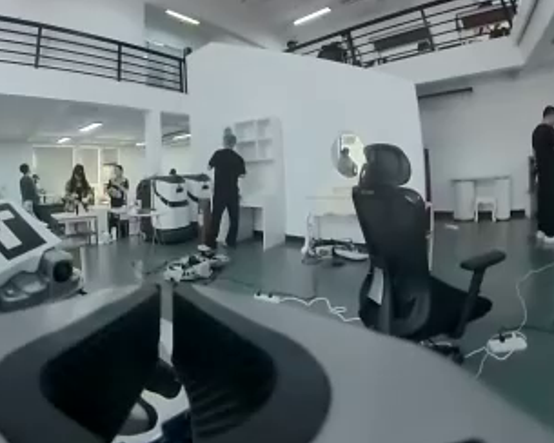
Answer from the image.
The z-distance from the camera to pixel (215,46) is 4526 mm.
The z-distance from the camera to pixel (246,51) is 4266 mm.
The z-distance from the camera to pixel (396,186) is 1164 mm.
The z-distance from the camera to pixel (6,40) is 2090 mm.
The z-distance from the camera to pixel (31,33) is 2379 mm.
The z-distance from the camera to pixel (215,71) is 4617 mm.
